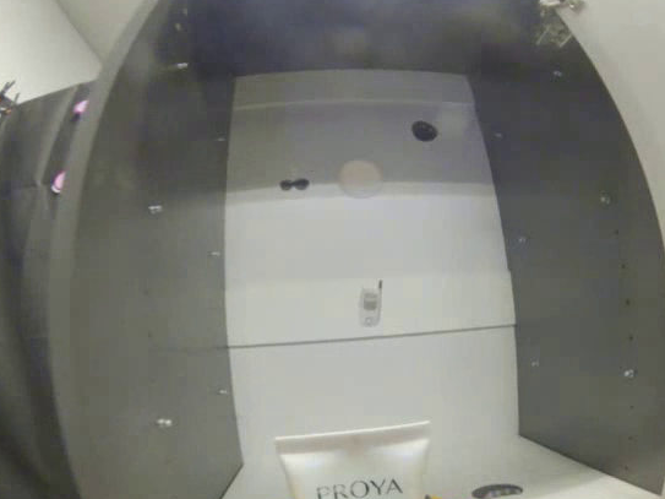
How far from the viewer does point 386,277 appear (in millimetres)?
499

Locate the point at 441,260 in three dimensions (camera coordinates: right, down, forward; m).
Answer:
(0.145, 0.014, 0.508)

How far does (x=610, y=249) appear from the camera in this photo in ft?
0.919

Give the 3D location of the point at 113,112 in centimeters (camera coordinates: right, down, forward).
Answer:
(-13.9, -10.5, 20.9)

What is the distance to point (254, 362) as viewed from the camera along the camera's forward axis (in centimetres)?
46.2

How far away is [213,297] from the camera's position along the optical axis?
1.432 ft

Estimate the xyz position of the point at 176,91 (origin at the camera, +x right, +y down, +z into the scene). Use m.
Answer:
(-0.149, -0.178, 0.329)

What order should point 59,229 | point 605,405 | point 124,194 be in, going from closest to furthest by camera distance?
point 59,229 < point 124,194 < point 605,405

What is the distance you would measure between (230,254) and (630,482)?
1.755 feet

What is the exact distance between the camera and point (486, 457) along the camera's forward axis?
0.362 meters

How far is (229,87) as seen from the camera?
22.01 inches

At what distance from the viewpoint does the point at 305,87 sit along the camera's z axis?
0.604m

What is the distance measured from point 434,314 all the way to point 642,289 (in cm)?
28.0

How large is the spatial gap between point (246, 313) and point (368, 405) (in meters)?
0.202

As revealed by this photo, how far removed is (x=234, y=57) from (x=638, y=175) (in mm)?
573

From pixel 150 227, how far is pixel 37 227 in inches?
29.77

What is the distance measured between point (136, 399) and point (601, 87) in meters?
0.459

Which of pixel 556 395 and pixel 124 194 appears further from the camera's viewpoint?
pixel 556 395

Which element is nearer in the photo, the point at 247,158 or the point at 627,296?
the point at 627,296

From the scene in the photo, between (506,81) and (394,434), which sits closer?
(394,434)

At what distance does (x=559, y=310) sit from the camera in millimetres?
365

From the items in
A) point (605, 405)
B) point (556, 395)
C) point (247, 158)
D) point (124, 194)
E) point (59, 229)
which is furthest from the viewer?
point (247, 158)

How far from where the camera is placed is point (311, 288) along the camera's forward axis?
493 millimetres
